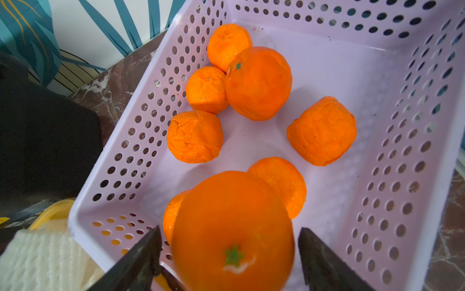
Q1. How far into the scene is the purple basket near 402,151, counting from the camera?
A1. Roughly 13.7 cm from the viewpoint.

Q2. I'm trying to aim at the purple basket near 402,151 — tell me the sideways and up/down shift.
A2. Move the gripper 14.6 cm to the right and 2.1 cm up.

